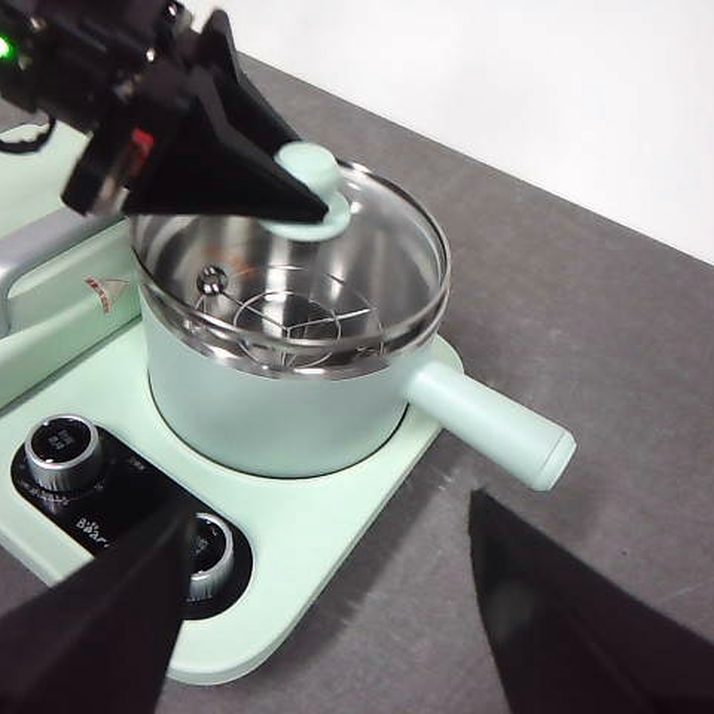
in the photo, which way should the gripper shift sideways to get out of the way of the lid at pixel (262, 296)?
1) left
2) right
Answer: 2
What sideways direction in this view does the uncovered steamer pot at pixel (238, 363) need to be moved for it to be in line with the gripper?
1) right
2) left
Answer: 1
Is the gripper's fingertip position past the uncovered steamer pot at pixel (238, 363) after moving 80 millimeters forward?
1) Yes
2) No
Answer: 2
